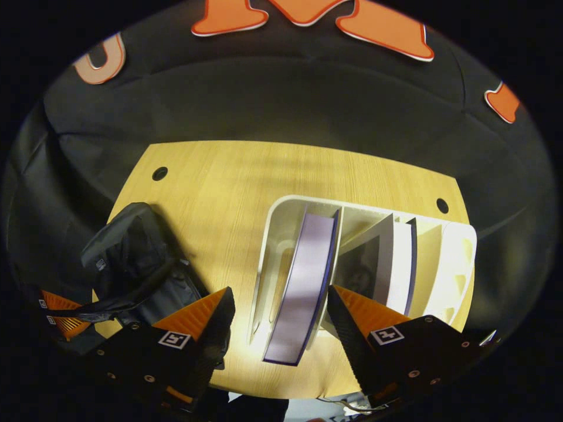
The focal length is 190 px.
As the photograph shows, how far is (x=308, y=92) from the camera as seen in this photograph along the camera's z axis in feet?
0.933

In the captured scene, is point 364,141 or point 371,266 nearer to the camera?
point 371,266

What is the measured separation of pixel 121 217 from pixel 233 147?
371 millimetres

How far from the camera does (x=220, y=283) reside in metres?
0.330

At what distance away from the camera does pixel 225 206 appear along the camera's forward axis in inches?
16.32

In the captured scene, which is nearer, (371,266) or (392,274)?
(392,274)

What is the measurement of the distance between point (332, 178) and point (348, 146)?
0.356 feet

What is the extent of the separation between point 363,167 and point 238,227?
368 millimetres

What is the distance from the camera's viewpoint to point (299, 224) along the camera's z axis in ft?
0.933

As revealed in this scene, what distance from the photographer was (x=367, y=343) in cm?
6.2

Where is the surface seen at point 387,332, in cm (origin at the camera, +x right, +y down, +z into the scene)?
(5.3, 6.7, 6.3)

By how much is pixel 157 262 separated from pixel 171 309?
4.34 inches

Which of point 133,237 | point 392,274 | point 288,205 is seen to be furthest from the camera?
point 133,237

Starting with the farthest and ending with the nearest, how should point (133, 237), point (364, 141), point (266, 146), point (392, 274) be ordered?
point (266, 146)
point (364, 141)
point (133, 237)
point (392, 274)

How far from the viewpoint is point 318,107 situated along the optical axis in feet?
1.053

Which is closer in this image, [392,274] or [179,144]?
[392,274]

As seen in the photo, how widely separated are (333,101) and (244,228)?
34.7cm

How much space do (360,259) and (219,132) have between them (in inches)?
19.27

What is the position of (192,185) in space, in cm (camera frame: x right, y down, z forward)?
(-23.2, -7.7, 44.6)

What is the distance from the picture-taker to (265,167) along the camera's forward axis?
1.533 feet

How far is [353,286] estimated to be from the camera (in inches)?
7.83

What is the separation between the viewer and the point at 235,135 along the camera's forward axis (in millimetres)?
475

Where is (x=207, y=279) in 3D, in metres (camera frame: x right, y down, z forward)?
(-0.148, 0.156, 0.335)
